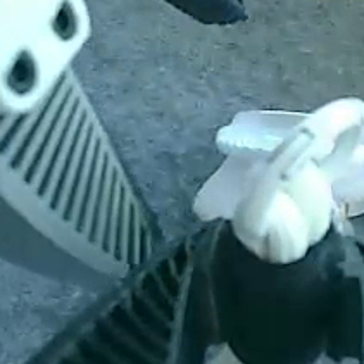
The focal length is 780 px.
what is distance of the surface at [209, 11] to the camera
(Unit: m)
0.184 m

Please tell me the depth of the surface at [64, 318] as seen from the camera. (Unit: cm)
28.1 cm

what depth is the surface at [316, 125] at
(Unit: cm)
12.4 cm

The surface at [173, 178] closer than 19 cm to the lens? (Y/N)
N

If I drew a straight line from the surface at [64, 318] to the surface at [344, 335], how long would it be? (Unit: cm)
17.7 cm

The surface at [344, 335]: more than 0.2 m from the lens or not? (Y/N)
N

